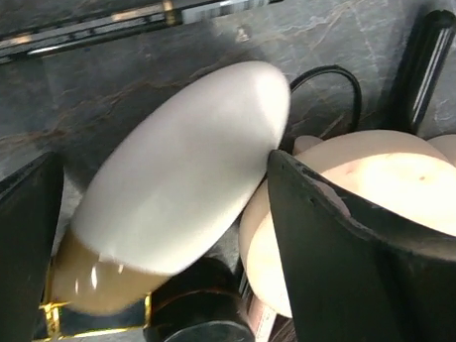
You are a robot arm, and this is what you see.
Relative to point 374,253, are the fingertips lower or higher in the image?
higher

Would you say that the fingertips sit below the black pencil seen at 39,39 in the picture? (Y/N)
Y

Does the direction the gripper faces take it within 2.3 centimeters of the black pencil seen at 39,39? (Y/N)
N

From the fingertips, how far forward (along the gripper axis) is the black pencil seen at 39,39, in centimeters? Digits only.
1.1

